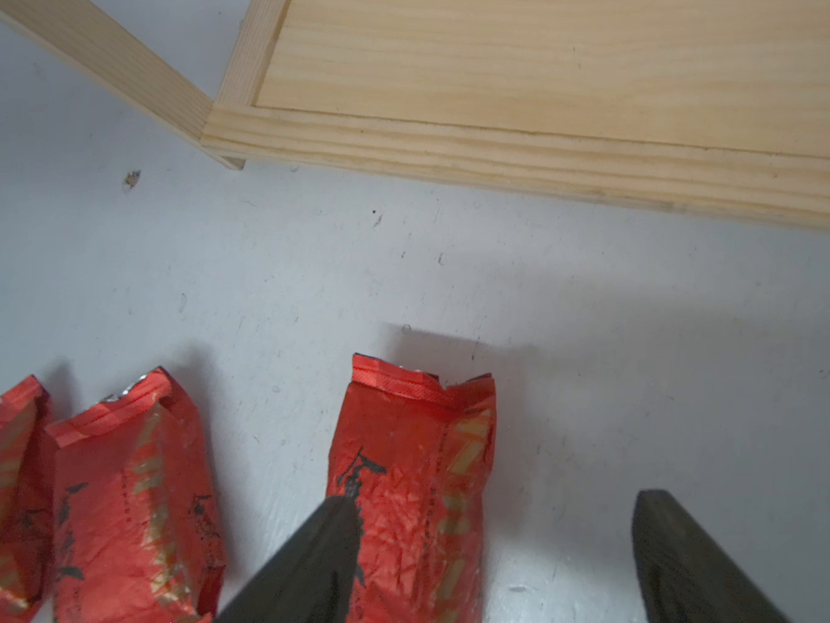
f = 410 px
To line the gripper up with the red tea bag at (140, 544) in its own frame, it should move 11.1 cm left and 5.2 cm down.
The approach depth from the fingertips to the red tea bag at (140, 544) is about 2.2 cm.
